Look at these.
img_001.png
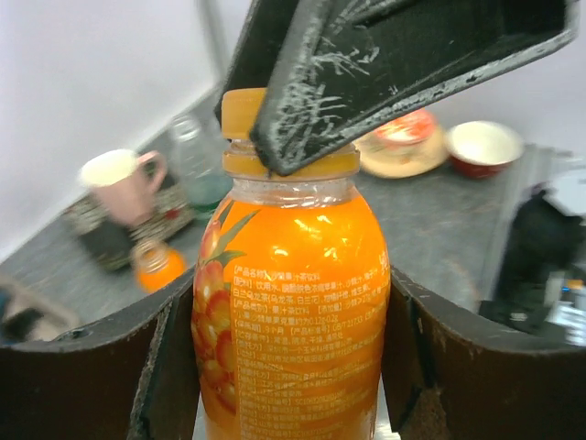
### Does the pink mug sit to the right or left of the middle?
Left.

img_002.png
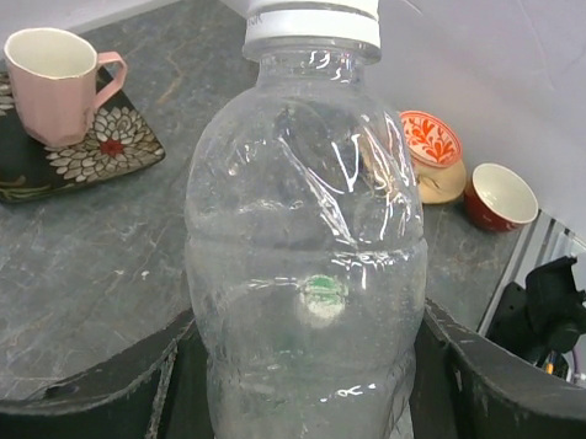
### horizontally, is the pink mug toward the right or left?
Left.

